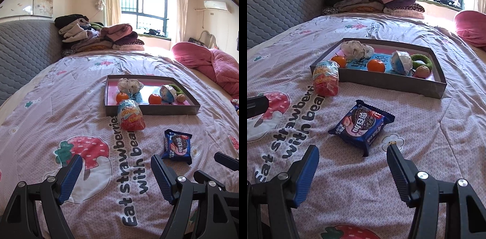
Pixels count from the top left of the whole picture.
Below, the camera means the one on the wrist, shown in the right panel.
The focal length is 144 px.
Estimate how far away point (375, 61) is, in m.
0.30
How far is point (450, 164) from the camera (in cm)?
15.8
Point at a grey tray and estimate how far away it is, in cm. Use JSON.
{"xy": [393, 85], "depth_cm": 28.0}
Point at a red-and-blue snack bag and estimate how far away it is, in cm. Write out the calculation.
Position in the image: (326, 80)
Edges: (312, 78), (338, 78)
Apparent size = 338 - 312 = 26 px
True size ≈ 4.9 cm
Depth = focal length * true size / apparent size = 144 * 4.9 / 26 = 27.1 cm
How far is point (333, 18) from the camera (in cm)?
82.7
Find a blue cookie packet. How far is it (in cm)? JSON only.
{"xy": [362, 125], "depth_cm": 19.3}
